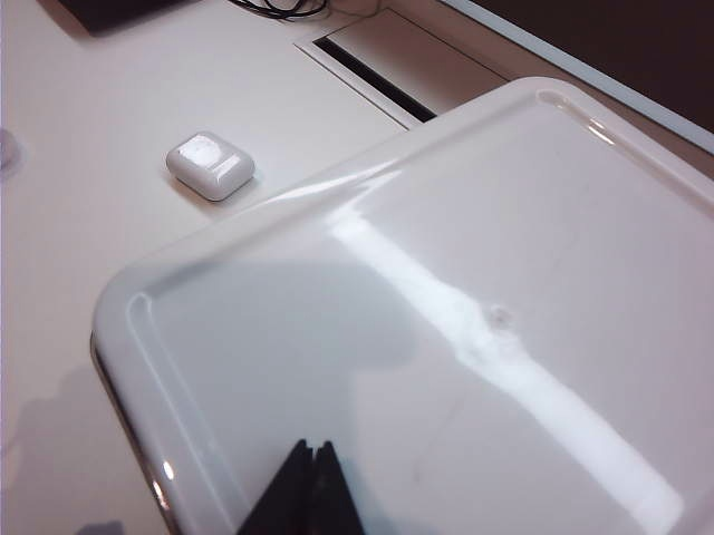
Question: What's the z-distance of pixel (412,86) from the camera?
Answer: Depth: 0.426 m.

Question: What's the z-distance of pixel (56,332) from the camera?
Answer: Depth: 0.297 m.

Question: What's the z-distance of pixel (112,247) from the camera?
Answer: Depth: 0.331 m.

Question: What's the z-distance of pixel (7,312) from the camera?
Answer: Depth: 0.304 m.

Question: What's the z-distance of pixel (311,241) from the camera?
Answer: Depth: 0.140 m.

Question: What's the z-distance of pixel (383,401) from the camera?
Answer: Depth: 0.115 m.

